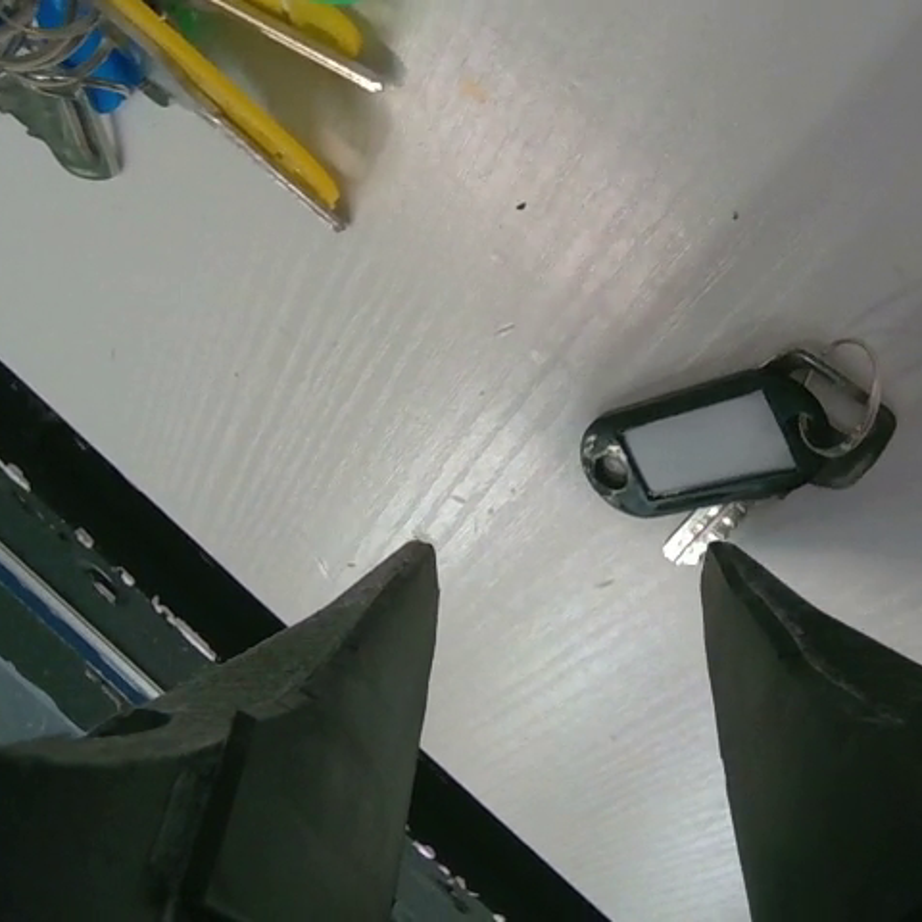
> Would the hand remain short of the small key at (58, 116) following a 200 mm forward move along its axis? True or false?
False
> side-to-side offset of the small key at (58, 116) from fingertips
Left 106 mm
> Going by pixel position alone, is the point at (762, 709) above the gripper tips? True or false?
False
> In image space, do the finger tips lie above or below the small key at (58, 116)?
Below
